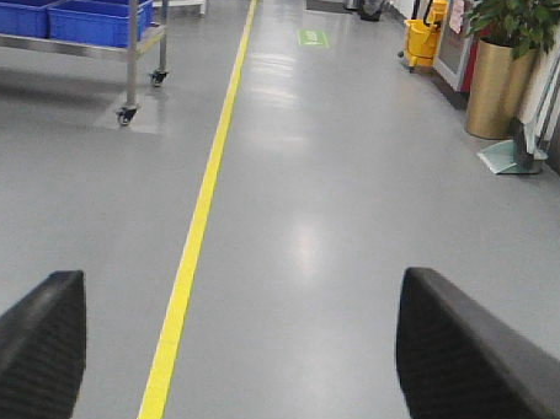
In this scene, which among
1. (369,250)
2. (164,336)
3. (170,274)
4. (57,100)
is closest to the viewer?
(164,336)

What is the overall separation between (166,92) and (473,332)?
12.126 feet

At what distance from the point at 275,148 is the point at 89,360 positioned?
1.73 m

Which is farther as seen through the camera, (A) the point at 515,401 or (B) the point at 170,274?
(B) the point at 170,274

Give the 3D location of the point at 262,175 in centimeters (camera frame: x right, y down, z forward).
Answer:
(-7.7, -15.6, 274.7)

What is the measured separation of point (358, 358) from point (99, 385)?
0.70 m

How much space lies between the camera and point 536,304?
210.1 cm

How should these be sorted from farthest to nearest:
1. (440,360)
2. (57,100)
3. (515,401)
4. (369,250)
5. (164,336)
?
(57,100)
(369,250)
(164,336)
(440,360)
(515,401)

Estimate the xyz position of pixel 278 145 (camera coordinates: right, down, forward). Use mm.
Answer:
(-5, -326, 3085)

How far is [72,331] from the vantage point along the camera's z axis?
0.378 feet

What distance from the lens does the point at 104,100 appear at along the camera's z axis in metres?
3.41

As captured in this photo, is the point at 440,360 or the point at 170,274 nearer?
the point at 440,360

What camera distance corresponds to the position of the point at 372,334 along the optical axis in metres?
1.84

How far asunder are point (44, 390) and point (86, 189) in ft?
7.99

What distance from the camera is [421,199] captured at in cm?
271.0

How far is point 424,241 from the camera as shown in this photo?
2.38 metres

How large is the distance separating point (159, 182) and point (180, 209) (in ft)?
0.84

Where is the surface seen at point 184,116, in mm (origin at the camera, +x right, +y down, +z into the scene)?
(-529, -517, 3310)

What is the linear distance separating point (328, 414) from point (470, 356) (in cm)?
153.1

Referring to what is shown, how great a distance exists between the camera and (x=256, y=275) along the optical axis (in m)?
2.03

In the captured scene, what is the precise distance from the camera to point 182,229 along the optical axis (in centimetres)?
223.8

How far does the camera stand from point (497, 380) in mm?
88

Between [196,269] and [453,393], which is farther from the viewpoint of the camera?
[196,269]
